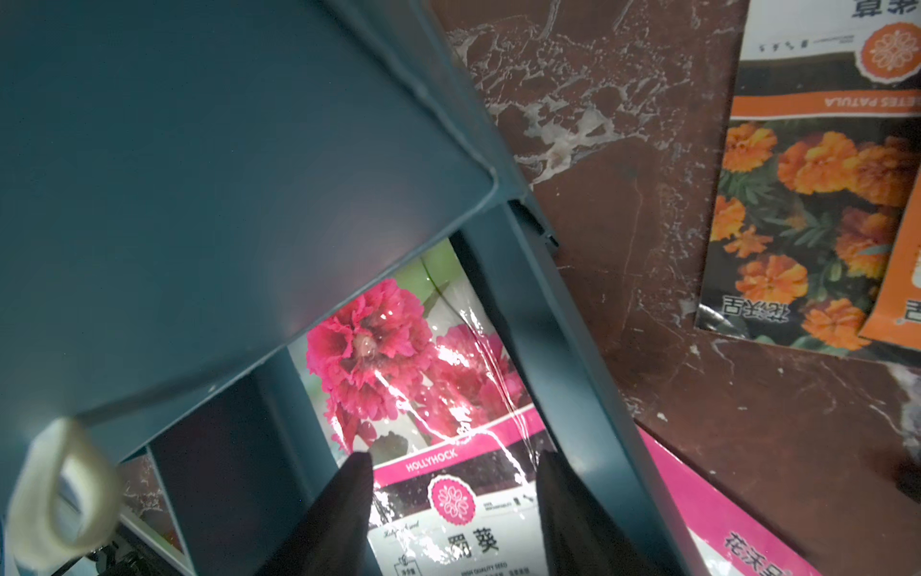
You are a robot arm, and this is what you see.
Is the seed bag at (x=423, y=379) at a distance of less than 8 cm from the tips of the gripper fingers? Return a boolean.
True
